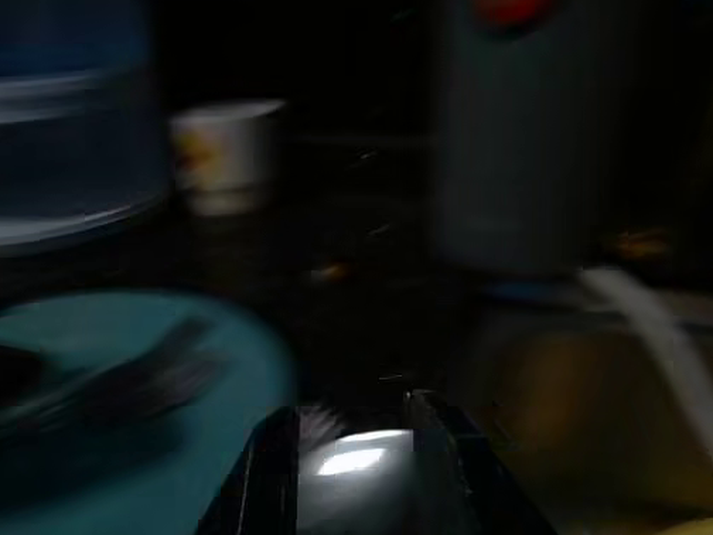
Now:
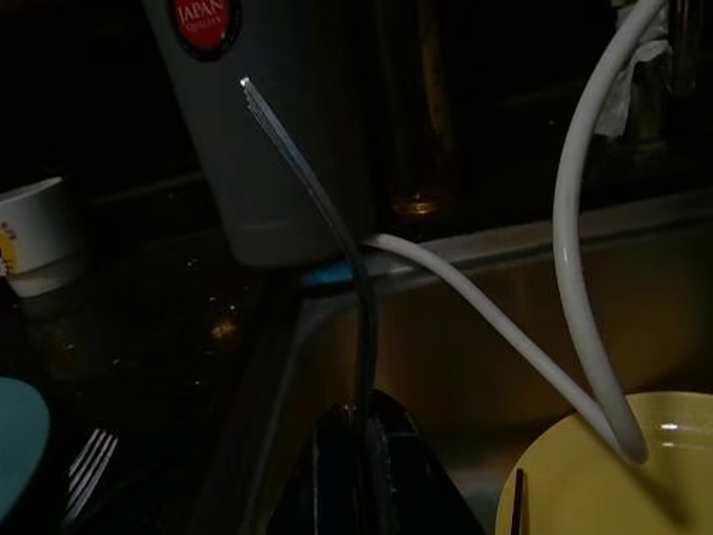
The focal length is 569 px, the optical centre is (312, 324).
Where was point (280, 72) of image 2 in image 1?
[566, 73]
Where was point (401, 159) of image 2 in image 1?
[643, 193]
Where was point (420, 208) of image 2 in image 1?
[640, 248]
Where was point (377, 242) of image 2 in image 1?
[586, 274]
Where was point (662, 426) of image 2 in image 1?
out of view
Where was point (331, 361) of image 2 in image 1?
[503, 382]
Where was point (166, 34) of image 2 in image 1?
[455, 0]
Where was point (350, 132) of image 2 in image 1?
[608, 153]
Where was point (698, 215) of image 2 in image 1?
out of view
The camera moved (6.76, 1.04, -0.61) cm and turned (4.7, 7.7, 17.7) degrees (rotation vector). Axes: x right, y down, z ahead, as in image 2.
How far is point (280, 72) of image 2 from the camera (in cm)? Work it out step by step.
In image 1: (566, 73)
Lens distortion: small
Without the rotation = (566, 73) rotated by (-4.7, -7.7, -17.7) degrees = (400, 86)
Disparity in x = 400 - 280 = 120 px
Pixels from centre = 400 - 312 = 88 px
Depth = (focal length × move right - pixels from centre × move ahead) / disparity = (569 × 6.76 - 88 × (-0.61)) / 120 = (3846.44 - (-53.68)) / 120 = 3900.12 / 120 = 32.5 cm
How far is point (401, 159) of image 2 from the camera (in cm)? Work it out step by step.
In image 1: (643, 193)
Lens distortion: small
Without the rotation = (643, 193) rotated by (-4.7, -7.7, -17.7) degrees = (500, 172)
Disparity in x = 500 - 401 = 99 px
Pixels from centre = 500 - 312 = 188 px
Depth = (focal length × move right - pixels from centre × move ahead) / disparity = (569 × 6.76 - 188 × (-0.61)) / 99 = (3846.44 - (-114.68)) / 99 = 3961.12 / 99 = 40.0 cm
